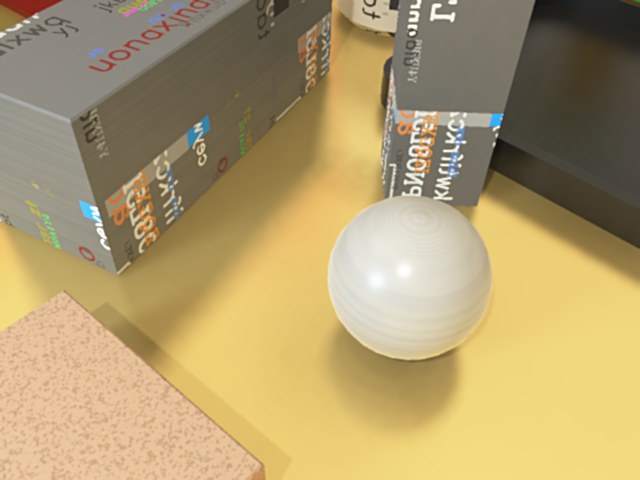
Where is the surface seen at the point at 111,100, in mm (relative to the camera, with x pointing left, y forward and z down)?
(71, 208, -48)

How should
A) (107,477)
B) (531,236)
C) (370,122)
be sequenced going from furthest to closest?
(370,122)
(531,236)
(107,477)

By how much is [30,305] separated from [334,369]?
0.394 ft

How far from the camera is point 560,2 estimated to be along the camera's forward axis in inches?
17.04

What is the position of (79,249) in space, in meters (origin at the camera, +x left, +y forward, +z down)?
(0.098, 0.249, 0.004)

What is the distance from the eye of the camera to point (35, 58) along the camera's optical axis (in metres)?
0.222

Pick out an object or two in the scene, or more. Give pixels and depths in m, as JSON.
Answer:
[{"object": "ball", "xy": [410, 277], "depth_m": 0.186}]

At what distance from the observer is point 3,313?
0.233 meters

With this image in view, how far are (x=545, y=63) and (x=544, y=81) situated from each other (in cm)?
2.2

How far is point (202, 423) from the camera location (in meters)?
0.172

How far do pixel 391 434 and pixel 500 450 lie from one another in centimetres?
3.6

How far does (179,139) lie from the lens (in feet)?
0.828

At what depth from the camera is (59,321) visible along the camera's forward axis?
19.5cm

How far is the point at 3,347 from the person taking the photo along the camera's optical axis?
18.8cm

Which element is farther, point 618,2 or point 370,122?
point 618,2

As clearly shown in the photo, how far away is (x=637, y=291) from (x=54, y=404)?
220mm

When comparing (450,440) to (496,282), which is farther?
(496,282)

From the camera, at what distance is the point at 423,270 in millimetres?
186
